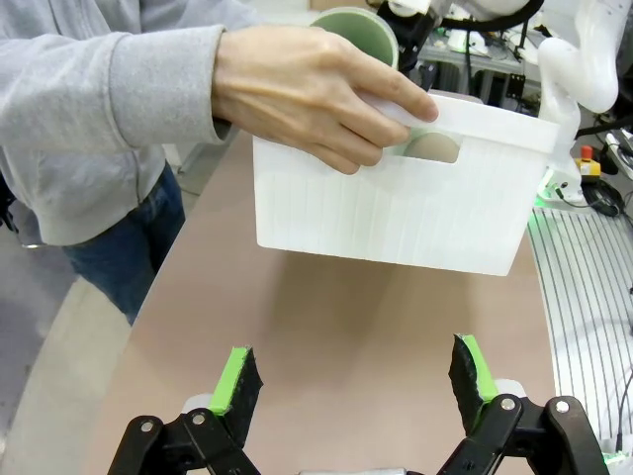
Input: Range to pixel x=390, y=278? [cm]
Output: 51.7 cm
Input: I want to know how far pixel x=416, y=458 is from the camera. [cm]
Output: 35.1 cm
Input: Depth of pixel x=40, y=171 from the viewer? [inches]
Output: 16.8 in
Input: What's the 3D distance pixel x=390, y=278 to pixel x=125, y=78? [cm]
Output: 42.8 cm
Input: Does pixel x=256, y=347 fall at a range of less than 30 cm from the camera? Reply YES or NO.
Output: NO
